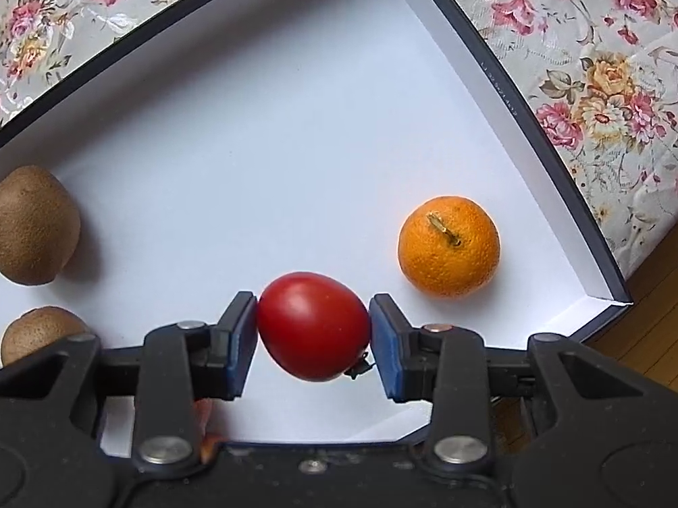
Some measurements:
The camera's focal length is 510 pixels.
> Report the depth value at the red tomato at pixel <313, 334>.
4.8 inches.
> How wide should I open the fingers to get around the orange mandarin at pixel <450, 247>?
1.7 inches.
> In this picture, how far from the camera is the dark-rimmed white box at pixel <438, 11>?
8.3 inches.
> Depth reading at the orange mandarin at pixel <450, 247>?
7.5 inches.
